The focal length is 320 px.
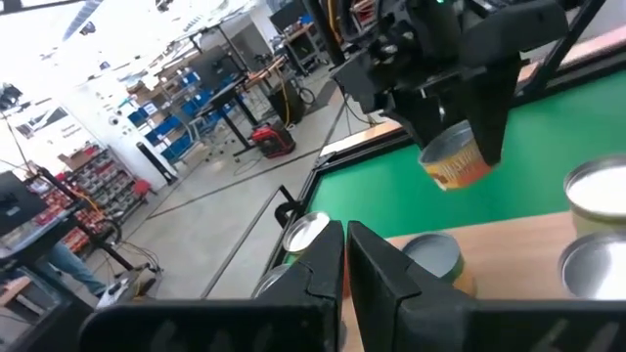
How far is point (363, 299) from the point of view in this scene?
7.9cm

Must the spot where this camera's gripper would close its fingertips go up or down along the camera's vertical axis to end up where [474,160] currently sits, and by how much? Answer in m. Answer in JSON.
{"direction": "up", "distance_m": 0.034}

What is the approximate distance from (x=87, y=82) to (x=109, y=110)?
52.7cm

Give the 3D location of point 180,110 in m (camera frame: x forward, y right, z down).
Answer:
(5.712, -2.447, -1.249)

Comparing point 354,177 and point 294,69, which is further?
point 294,69

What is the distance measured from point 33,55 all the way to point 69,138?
4.312 feet

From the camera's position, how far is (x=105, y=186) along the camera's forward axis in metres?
5.66

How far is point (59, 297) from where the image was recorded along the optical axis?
2.58 meters

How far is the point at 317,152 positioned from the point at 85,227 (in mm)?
2462

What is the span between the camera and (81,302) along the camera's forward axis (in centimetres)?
241.1

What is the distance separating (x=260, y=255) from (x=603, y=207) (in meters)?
2.44

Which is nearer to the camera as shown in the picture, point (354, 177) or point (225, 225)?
point (354, 177)

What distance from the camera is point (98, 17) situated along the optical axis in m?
5.01

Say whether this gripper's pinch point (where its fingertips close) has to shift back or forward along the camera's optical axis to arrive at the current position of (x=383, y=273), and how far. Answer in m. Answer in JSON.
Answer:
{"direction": "back", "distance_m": 0.042}

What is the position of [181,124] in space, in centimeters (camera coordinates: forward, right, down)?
(590.4, -251.0, -101.6)

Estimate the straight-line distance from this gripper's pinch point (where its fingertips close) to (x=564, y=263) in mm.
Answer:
179

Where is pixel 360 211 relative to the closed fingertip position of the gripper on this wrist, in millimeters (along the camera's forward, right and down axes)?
(513, 78, 45)

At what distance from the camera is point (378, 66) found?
0.23 m

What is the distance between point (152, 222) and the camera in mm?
4974

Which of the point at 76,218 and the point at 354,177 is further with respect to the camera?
the point at 76,218

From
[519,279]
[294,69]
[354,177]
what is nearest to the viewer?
[519,279]

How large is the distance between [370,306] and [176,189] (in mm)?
6085

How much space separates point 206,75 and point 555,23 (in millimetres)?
4499

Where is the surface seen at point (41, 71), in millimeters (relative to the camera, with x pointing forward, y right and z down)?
(4845, -4238, -1656)

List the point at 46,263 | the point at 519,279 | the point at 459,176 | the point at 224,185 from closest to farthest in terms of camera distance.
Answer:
the point at 459,176
the point at 519,279
the point at 46,263
the point at 224,185

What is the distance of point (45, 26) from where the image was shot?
440.5 centimetres

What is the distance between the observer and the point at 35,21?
421.1 cm
